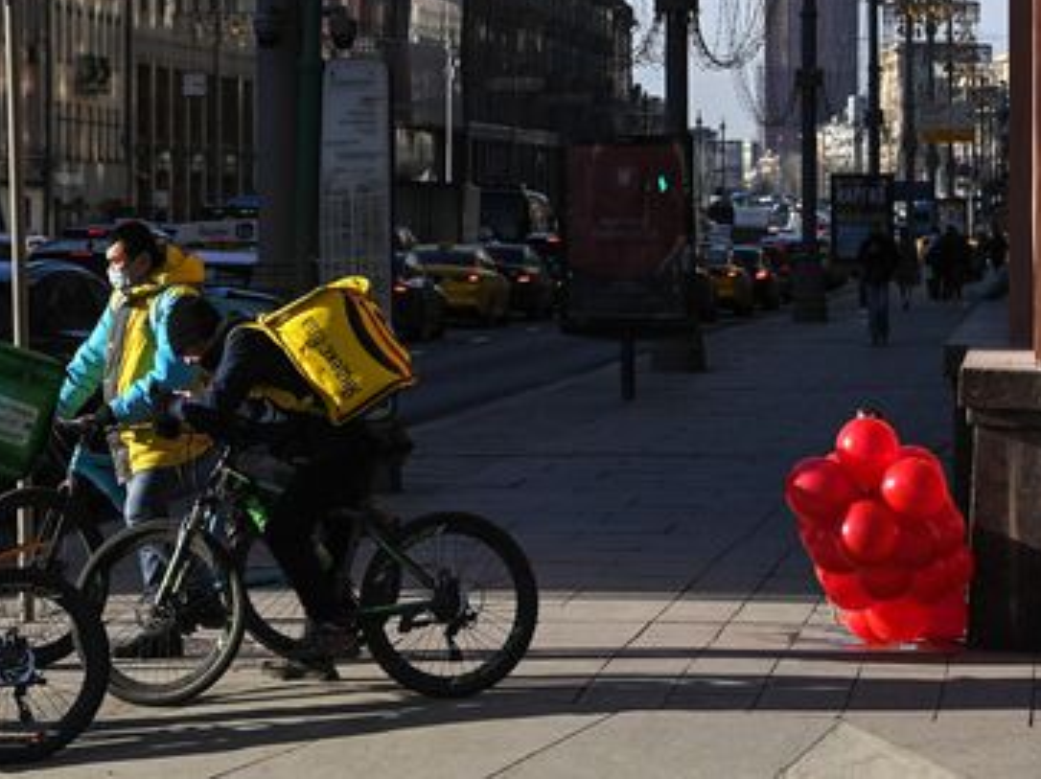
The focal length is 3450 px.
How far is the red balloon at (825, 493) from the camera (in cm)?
1264.1
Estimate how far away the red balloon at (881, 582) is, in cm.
1245.3
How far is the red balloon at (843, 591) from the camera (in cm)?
1257.8
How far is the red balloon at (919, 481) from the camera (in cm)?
1245.3
